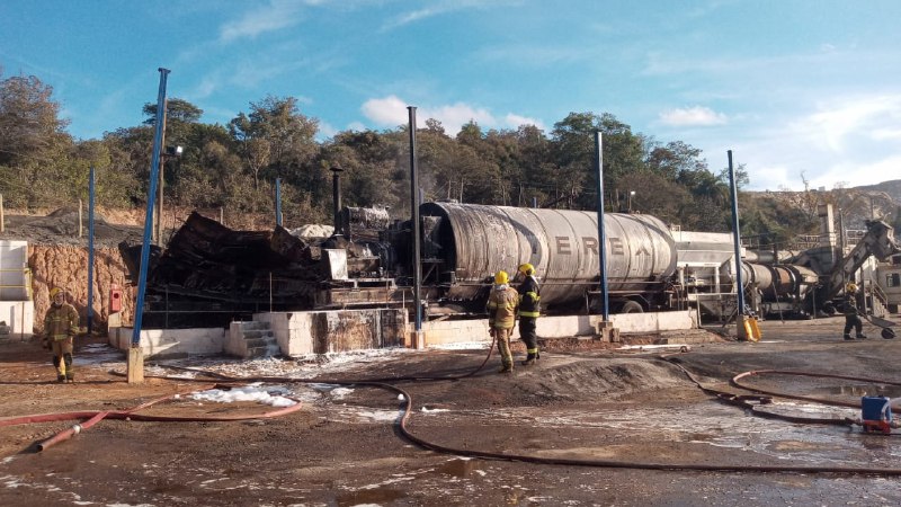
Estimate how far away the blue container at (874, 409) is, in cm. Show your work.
Endpoints: (861, 409), (891, 409)
Actual size ≈ 29.7 cm
Size in the image = 891 - 861 = 30 px
Focal length ≈ 660 px
Distance from the camera = focal length · actual size / size in the image = 660 · 29.7 / 30 = 653.4 cm
